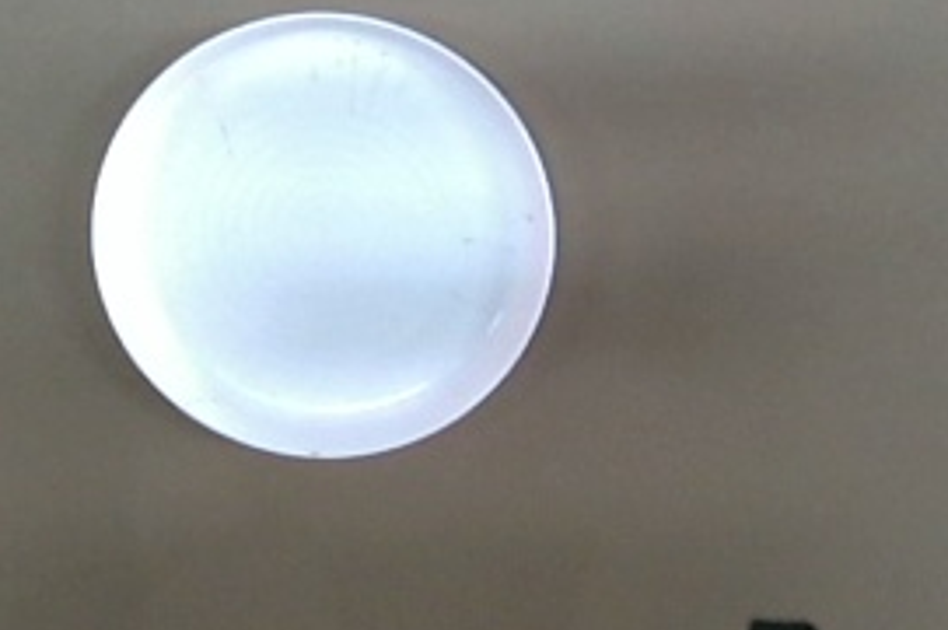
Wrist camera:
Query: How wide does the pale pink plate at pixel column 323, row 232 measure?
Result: ~0.187 metres.
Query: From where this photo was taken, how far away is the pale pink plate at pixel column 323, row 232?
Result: ~0.557 metres.
